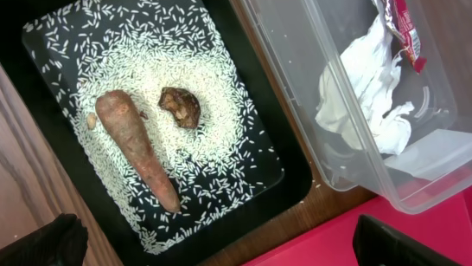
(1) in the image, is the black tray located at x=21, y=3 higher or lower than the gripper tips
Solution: In the image, the black tray located at x=21, y=3 appears higher than the gripper tips.
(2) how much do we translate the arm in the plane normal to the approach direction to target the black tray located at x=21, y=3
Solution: Needs 6.4 in left and 2.6 in up to point at the black tray located at x=21, y=3.
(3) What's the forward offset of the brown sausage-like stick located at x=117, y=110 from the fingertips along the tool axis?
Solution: Looks like 5.7 in.
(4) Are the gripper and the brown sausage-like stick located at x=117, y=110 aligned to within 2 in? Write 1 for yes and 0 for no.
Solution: 0
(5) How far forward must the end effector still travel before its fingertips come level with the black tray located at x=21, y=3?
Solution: 7.0 in forward.
